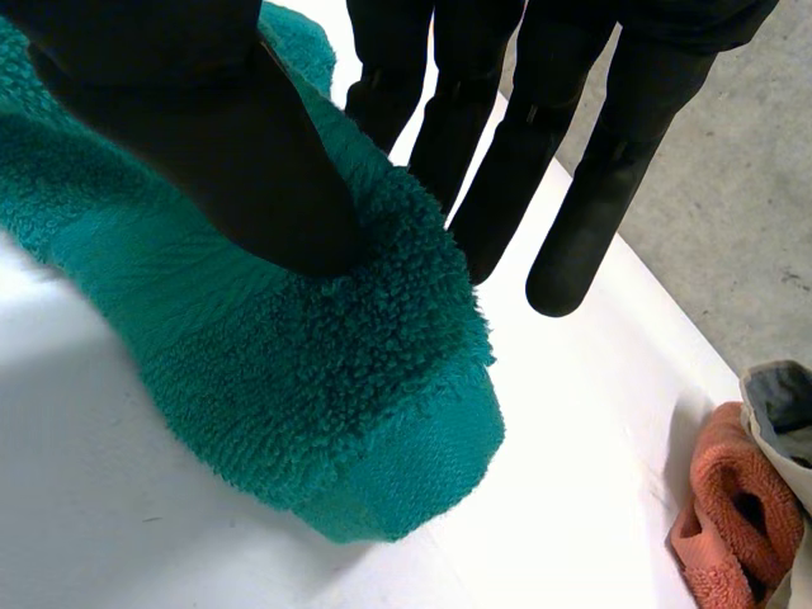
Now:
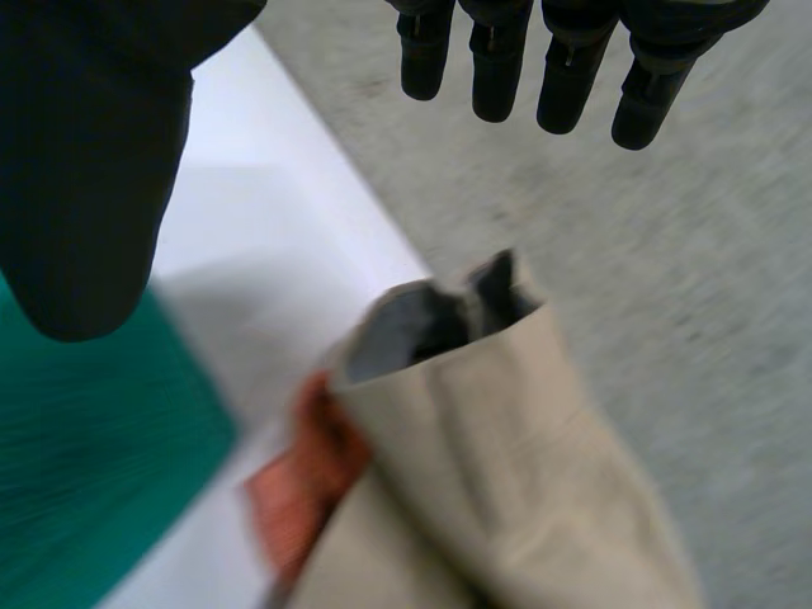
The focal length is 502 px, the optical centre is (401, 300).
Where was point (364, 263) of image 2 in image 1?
[654, 331]
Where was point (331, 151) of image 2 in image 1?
hidden
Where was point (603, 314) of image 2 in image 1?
out of view
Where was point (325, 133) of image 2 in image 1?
hidden
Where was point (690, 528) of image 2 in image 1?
out of view
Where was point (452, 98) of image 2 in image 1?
[728, 166]
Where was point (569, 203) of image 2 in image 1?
out of view
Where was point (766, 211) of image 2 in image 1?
out of view
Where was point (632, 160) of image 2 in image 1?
out of view
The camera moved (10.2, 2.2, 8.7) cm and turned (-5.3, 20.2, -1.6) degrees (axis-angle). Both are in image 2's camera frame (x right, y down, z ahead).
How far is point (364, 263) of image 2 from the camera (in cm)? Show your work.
Same point in image 1: (654, 331)
Lens distortion: small
Corrected for the turn = (654, 331) rotated by (5.3, -20.2, 1.6) degrees = (458, 287)
Disparity in x = 458 - 364 = 94 px
Pixels from centre = 458 - 401 = 57 px
Depth = (focal length * move right - pixels from centre * move ahead) / disparity = (502 * 10.2 - 57 * 8.7) / 94 = (5120.4 - 495.9) / 94 = 4624.5 / 94 = 49.2 cm
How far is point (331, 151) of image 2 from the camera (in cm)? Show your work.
Same point in image 1: hidden, so can't triangulate
Depth: about 57.6 cm
